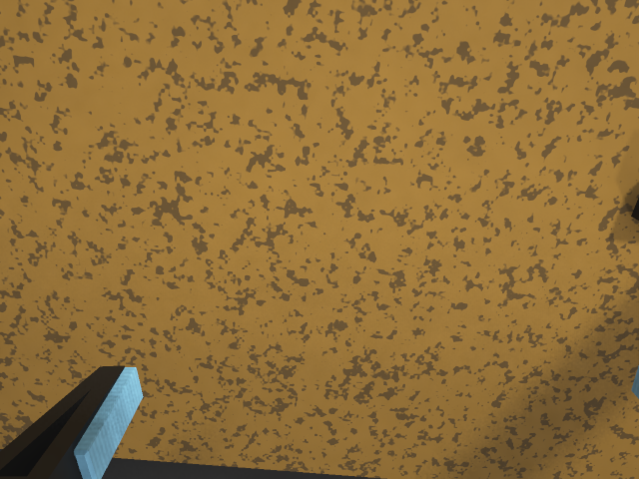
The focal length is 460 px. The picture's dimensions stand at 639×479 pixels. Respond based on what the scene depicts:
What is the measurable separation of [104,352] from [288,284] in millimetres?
120

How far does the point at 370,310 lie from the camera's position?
271 mm

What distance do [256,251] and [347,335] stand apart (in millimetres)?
76

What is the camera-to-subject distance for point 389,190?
0.24 metres

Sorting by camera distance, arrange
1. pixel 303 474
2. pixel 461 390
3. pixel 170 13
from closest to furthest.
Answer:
1. pixel 170 13
2. pixel 461 390
3. pixel 303 474

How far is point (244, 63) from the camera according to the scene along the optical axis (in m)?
0.22

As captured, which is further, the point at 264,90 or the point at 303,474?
the point at 303,474

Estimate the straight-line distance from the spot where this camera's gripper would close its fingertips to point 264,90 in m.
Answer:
0.17

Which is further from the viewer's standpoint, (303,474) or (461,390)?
(303,474)

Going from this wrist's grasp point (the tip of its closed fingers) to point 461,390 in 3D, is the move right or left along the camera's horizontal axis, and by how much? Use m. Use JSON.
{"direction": "right", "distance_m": 0.078}

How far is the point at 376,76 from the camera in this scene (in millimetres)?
222

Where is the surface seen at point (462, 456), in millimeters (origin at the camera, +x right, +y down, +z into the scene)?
(98, 148, 316)

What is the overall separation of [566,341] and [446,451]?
10.9cm

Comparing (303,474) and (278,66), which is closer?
(278,66)

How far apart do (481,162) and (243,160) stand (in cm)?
12.3

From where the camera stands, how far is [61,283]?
0.856 ft

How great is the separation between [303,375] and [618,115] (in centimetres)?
22.4

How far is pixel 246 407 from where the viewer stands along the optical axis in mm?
297

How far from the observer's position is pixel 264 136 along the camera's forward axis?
0.23 m

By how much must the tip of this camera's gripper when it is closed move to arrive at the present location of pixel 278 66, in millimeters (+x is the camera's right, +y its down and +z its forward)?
(-33, -110, 128)

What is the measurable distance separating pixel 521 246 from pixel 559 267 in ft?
0.09

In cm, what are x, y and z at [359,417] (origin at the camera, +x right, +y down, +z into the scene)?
(2.6, 11.6, 30.1)

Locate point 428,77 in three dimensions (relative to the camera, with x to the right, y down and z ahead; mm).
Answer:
(53, -78, 223)

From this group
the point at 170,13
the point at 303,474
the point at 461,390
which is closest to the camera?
the point at 170,13

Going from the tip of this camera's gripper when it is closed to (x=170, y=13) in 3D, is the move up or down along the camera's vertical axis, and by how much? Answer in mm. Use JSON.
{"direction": "up", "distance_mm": 130}

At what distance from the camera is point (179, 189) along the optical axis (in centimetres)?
24.1

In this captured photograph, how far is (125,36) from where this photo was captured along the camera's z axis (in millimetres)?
214
